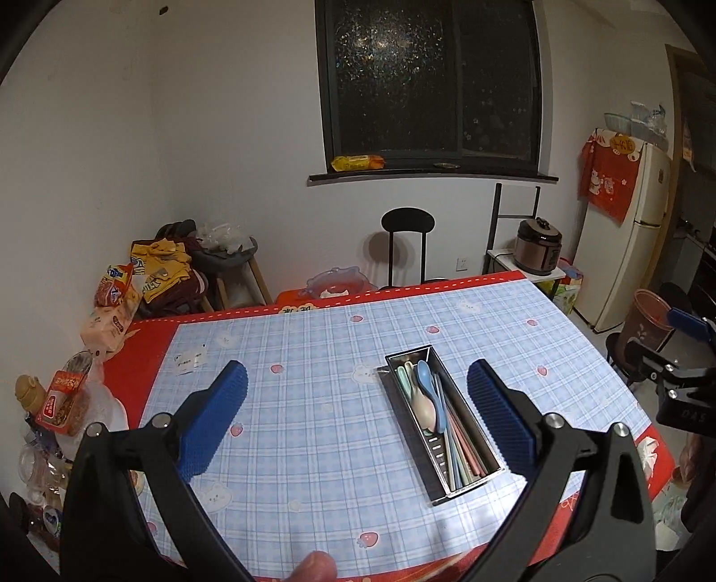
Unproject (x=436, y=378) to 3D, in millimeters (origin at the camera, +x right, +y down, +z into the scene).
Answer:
(145, 169, 475)

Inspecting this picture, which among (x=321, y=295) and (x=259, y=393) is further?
(x=321, y=295)

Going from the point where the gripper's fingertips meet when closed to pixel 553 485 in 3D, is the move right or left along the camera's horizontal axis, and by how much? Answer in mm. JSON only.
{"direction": "right", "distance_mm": 46}

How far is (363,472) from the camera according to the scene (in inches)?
13.90

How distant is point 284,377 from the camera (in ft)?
1.71

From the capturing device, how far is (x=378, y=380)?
50.8 centimetres

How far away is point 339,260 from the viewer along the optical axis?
1.50 metres

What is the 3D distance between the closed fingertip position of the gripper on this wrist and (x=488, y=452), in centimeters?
35.4

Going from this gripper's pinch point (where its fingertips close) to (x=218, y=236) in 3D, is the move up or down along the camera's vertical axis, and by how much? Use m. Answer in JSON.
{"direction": "up", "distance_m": 0.254}

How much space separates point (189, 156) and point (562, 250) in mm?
2563

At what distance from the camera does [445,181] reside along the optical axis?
53.18 inches

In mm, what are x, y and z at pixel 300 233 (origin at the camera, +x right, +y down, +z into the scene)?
(-295, -278, 1372)

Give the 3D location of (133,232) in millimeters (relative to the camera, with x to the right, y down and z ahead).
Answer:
(-932, -227, 846)

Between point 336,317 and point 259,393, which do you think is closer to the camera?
point 259,393

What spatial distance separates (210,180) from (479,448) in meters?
1.44

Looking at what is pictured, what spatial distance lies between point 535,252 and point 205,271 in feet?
5.31

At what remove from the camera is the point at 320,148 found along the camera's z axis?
1175 mm

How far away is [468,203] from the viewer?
1.44m

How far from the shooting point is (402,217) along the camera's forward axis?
1.24 m

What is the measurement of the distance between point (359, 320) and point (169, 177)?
1.22 metres

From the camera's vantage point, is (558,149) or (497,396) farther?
(558,149)

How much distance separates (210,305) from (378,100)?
125.9cm

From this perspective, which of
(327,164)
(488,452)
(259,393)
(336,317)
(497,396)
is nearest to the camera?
(497,396)

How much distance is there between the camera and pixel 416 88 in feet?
3.79

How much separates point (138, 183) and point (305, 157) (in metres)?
0.80

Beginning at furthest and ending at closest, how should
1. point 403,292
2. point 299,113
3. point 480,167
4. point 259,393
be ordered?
1. point 480,167
2. point 299,113
3. point 403,292
4. point 259,393

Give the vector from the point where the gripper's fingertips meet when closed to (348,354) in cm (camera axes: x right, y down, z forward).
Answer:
(-2.0, 10.6, 43.8)
